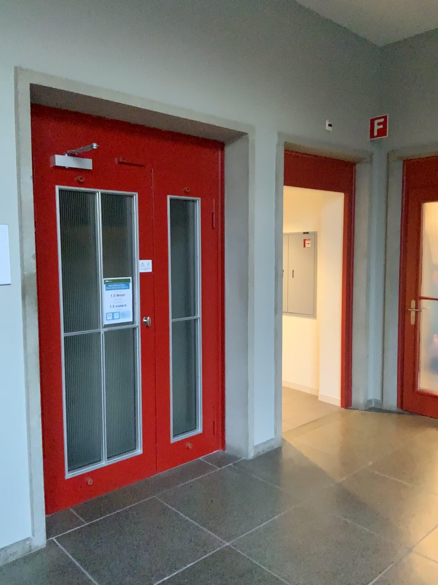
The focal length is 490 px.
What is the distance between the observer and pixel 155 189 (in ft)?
10.8

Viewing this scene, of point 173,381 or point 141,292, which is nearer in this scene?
point 141,292

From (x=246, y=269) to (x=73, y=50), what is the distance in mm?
1837

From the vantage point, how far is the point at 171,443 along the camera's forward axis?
3.52 meters

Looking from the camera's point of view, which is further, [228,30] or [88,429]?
[228,30]

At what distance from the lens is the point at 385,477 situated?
10.8 ft

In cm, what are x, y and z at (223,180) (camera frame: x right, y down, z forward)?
(4, -78, 362)

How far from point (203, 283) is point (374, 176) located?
6.83 feet

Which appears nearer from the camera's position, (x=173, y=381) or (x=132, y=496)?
(x=132, y=496)

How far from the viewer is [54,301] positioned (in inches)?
112

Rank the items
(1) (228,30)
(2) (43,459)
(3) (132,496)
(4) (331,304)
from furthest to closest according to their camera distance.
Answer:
1. (4) (331,304)
2. (1) (228,30)
3. (3) (132,496)
4. (2) (43,459)

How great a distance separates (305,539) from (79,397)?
156cm

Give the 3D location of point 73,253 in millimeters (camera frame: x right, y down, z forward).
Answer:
(-881, -197, 2953)

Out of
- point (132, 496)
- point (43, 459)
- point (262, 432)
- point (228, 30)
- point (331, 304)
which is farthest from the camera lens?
point (331, 304)

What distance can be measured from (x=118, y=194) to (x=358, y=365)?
290 centimetres

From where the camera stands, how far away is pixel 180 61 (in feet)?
10.1

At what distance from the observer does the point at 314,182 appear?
4.27m

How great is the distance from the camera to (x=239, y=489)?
10.4 ft

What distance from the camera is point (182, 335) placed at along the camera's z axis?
3590 millimetres

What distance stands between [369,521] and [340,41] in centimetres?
377

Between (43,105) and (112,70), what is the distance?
0.43 meters

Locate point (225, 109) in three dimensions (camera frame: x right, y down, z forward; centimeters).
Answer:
(5, -121, 335)

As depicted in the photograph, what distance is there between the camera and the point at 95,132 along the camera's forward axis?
9.80 feet
